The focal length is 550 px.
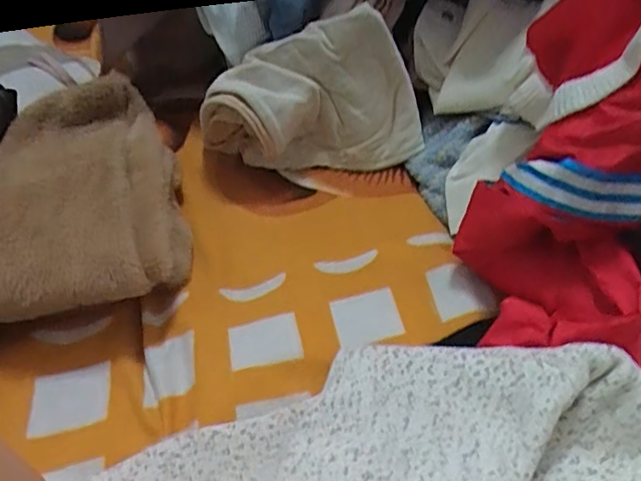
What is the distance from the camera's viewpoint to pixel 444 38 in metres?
0.695

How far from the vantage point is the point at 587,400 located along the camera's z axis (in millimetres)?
452

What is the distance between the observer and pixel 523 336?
501 mm

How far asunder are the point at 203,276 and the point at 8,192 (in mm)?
207

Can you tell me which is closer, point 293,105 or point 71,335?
point 71,335

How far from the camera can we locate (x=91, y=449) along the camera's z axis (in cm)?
48.6

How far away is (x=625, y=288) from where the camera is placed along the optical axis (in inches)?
19.09

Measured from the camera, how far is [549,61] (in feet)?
1.732

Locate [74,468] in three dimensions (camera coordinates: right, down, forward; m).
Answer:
(-0.206, 0.191, 0.461)

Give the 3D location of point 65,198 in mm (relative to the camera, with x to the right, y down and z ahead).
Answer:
(-244, -40, 530)

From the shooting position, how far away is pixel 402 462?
0.432m

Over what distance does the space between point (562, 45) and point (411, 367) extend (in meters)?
0.325

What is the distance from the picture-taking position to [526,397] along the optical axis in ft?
1.430

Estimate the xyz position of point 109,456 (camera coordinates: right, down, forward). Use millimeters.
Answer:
(-187, 191, 486)

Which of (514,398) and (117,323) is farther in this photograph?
(117,323)

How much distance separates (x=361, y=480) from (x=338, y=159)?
41.1cm

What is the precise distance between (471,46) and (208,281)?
419 millimetres

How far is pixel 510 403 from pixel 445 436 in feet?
0.193

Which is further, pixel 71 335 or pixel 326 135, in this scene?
pixel 326 135

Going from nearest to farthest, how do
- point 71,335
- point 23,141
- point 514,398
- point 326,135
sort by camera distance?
1. point 514,398
2. point 71,335
3. point 23,141
4. point 326,135

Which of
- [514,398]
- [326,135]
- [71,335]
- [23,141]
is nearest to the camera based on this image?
[514,398]

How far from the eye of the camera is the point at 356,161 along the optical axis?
70.7 cm

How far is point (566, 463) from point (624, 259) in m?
0.185
